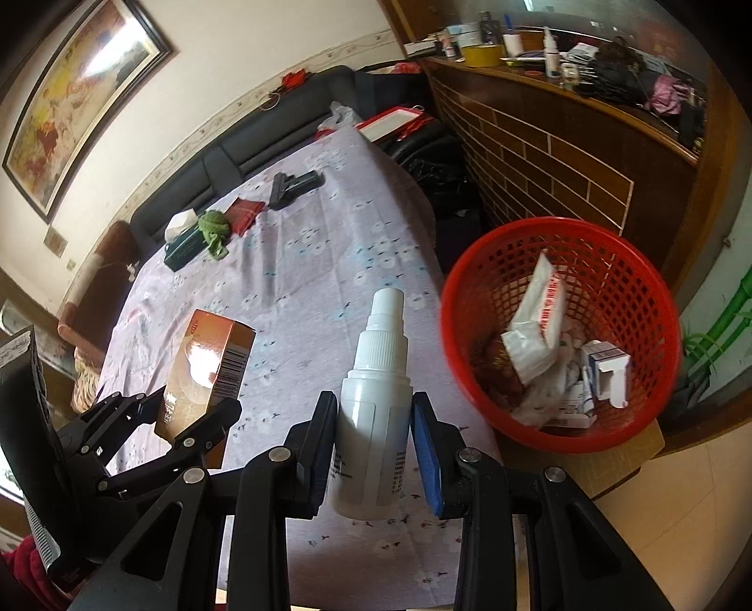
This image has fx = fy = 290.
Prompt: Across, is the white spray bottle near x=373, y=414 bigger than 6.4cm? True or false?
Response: False.

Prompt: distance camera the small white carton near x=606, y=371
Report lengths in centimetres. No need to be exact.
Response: About 18cm.

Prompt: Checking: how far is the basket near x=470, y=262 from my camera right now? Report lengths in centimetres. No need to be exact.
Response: 23cm, roughly.

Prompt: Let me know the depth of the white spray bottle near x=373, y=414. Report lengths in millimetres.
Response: About 100mm.

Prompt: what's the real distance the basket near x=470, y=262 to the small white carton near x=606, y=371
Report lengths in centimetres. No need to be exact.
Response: roughly 15cm

